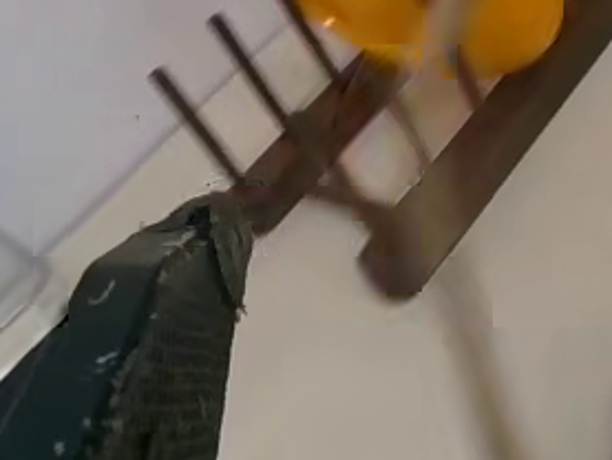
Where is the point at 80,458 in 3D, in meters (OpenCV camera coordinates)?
(-0.015, 0.016, 0.064)

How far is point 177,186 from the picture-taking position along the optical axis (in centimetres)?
49.6

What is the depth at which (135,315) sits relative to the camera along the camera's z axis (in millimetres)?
75

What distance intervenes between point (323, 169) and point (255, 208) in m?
0.040

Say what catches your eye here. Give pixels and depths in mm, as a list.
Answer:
- plate rack (447, 184): 362 mm

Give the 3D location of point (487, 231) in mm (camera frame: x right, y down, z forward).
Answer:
(76, 1, 363)

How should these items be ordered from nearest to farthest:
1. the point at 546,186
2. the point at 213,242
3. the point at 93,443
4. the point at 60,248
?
the point at 93,443
the point at 213,242
the point at 546,186
the point at 60,248

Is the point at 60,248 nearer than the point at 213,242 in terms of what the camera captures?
No

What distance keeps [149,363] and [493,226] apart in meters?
0.302

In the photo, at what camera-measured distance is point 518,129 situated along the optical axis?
1.211ft

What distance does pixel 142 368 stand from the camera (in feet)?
0.239

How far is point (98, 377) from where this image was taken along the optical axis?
6.9 centimetres

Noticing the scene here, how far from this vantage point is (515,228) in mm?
355

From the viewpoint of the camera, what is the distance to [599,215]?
0.338 m

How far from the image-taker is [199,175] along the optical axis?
490mm

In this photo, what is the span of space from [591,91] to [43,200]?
0.308m

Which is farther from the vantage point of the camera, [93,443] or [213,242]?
[213,242]
